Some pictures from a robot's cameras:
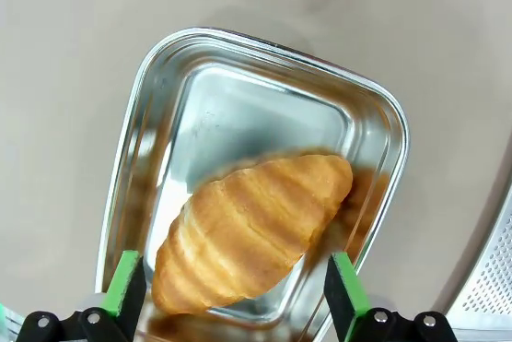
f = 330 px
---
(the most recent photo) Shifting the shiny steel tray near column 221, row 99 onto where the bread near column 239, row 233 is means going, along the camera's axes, 1 cm right, 7 cm down and 2 cm back.
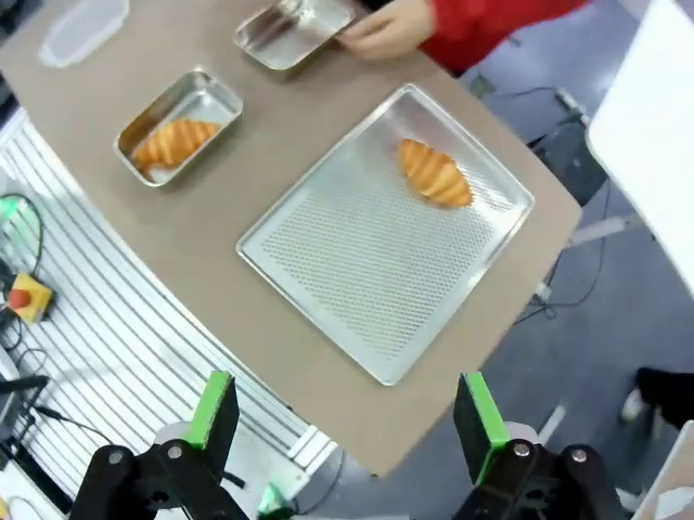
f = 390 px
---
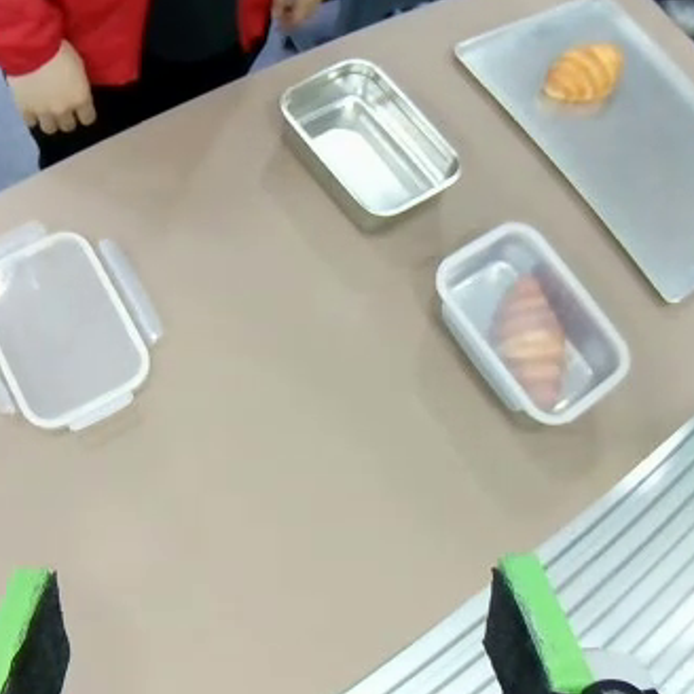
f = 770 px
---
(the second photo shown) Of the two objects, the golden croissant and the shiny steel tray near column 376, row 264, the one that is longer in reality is the shiny steel tray.
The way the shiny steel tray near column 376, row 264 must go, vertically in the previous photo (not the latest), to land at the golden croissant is up.
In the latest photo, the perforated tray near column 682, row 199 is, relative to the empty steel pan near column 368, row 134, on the right.
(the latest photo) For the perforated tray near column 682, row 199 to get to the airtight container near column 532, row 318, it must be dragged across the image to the left.
